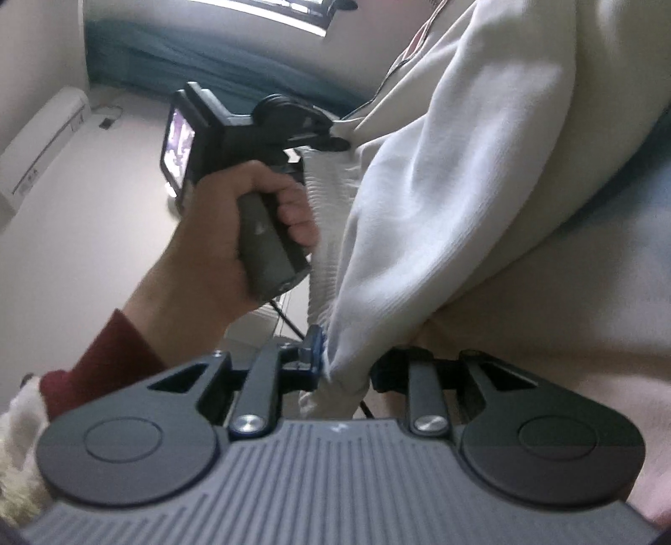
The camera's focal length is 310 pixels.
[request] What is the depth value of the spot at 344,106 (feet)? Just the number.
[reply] 5.5
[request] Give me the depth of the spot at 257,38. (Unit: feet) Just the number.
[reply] 4.5
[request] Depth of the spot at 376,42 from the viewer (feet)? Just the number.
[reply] 4.2
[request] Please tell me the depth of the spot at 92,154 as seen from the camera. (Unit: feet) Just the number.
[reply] 4.8
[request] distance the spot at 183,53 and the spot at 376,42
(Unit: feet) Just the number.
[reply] 3.9
